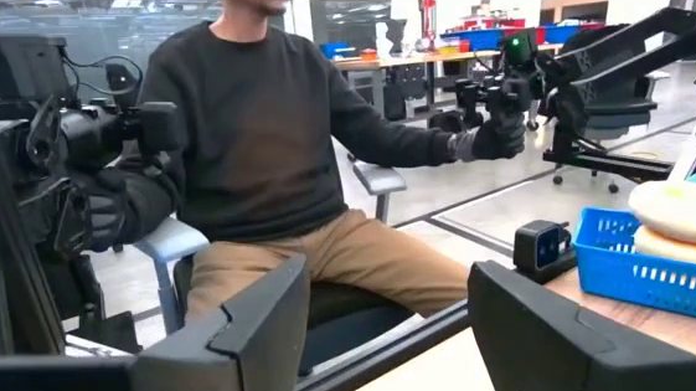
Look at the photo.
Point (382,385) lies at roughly 1 ft from the camera.
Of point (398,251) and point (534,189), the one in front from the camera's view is point (398,251).
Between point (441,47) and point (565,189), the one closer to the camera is point (565,189).
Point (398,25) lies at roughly 12 ft from the camera.
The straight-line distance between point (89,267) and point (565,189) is 11 ft.
